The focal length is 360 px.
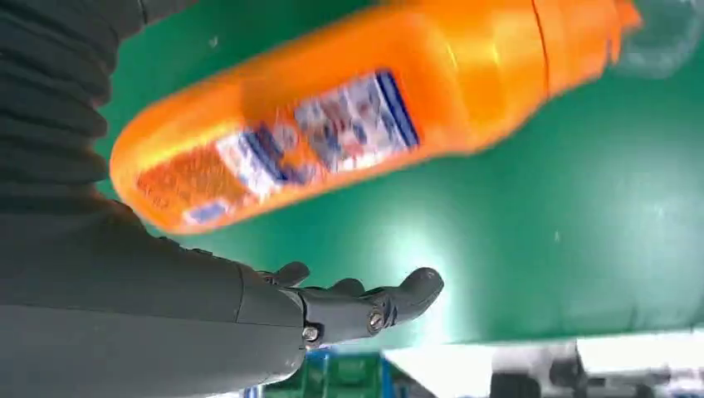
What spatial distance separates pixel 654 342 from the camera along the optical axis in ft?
1.794

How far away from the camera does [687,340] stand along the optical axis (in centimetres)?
52.6

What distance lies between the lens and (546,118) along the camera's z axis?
23.5 cm

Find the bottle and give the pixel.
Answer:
(349,133)
